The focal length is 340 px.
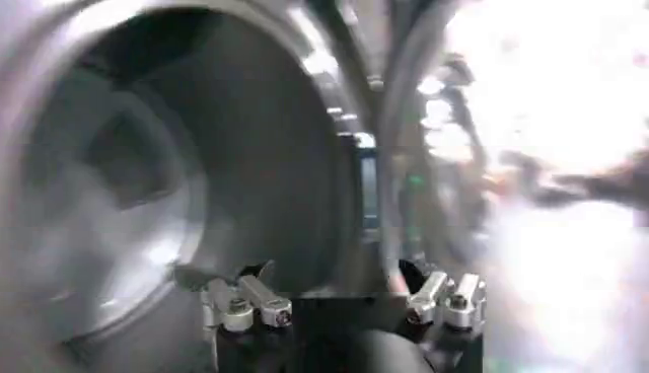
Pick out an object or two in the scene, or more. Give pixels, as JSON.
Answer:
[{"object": "drum", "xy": [152, 172]}]

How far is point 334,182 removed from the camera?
565mm
